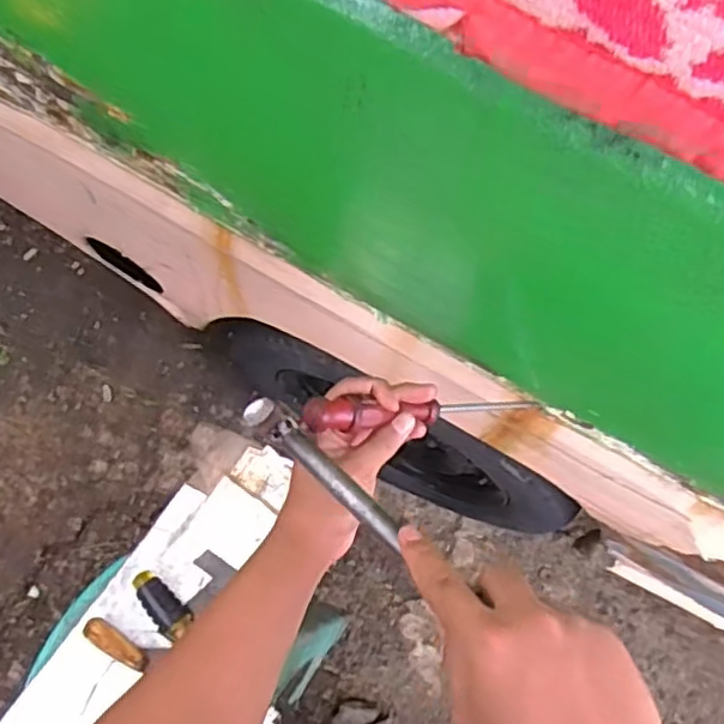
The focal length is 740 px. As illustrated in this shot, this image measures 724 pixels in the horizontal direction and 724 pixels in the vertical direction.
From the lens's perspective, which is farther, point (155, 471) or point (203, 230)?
point (155, 471)

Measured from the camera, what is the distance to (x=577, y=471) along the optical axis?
26.98 inches

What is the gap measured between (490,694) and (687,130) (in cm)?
24.8

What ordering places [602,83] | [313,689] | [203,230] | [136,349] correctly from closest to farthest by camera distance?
[602,83] → [203,230] → [313,689] → [136,349]

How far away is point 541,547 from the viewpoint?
132.3cm

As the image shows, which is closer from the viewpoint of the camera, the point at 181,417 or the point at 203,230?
the point at 203,230

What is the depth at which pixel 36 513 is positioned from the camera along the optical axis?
1.246 meters

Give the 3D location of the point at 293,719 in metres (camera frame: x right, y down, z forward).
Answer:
(-0.113, 0.584, 1.202)

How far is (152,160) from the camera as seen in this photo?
0.579 meters

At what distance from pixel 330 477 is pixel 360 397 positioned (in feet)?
0.317

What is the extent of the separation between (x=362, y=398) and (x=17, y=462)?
973 millimetres

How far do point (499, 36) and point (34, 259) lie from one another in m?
1.274

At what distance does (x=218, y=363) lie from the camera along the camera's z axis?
1356 millimetres

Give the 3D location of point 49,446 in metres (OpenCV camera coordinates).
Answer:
(-0.543, 0.147, 1.280)

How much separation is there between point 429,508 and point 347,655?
288 millimetres

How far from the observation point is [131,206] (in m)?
0.690

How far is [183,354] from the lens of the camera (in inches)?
53.21

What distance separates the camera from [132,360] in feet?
4.421

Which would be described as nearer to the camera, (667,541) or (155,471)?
(667,541)

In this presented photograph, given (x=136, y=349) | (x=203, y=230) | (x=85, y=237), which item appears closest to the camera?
(x=203, y=230)

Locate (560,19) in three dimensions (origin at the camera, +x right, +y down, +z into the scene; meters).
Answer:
(0.074, -0.127, 0.273)

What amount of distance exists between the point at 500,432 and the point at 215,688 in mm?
367

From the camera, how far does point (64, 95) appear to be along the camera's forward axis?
551 millimetres
